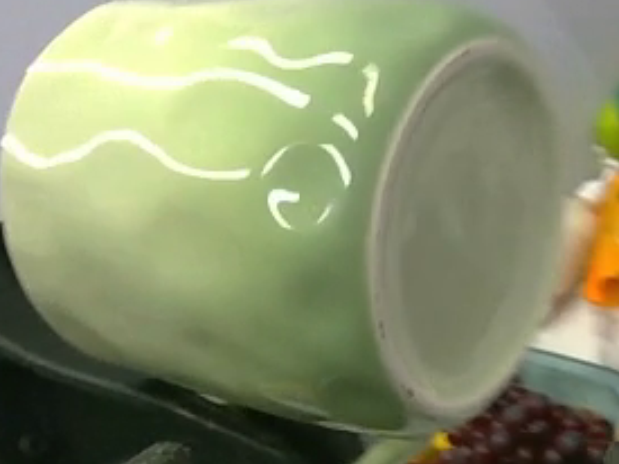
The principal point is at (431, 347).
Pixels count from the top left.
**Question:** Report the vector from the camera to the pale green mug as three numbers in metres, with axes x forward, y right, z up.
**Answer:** 0.144, -0.024, 0.023

